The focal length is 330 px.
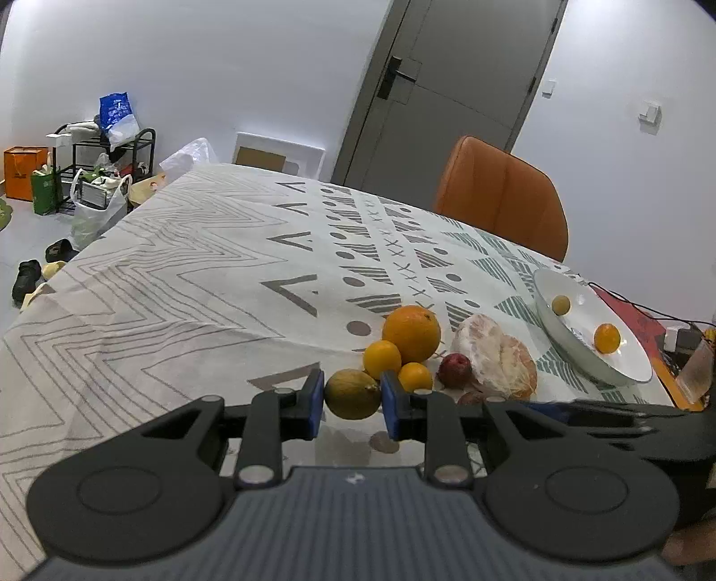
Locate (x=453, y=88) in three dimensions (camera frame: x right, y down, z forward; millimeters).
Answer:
(500, -1056, 1381)

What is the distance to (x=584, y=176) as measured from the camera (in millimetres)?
1060

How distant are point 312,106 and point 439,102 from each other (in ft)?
2.074

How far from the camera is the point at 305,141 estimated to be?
1.511 metres

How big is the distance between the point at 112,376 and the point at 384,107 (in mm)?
1643

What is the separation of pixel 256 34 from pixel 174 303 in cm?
160.6

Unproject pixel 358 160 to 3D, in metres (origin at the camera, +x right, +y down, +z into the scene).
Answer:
(0.018, -0.697, 1.587)

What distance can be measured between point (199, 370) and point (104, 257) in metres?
0.136

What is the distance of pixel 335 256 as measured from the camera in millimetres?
302

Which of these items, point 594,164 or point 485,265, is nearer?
point 485,265

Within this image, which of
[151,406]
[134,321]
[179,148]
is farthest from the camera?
[179,148]

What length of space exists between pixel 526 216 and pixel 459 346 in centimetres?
75.1

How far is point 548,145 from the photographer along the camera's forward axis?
50.42 inches

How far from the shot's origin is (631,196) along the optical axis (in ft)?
2.709

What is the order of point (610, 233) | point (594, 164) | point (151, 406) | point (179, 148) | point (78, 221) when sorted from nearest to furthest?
point (151, 406), point (610, 233), point (594, 164), point (78, 221), point (179, 148)

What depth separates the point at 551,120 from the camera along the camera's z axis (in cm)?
125.3

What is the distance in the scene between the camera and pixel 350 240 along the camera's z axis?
1.138 ft

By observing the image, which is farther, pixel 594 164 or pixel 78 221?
pixel 78 221

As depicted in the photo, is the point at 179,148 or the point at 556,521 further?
the point at 179,148

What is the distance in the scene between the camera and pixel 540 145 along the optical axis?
134.3 centimetres

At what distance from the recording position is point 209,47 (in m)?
1.147

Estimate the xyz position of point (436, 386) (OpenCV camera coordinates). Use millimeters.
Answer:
(56, 60, 217)

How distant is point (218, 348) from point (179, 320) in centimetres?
3.3
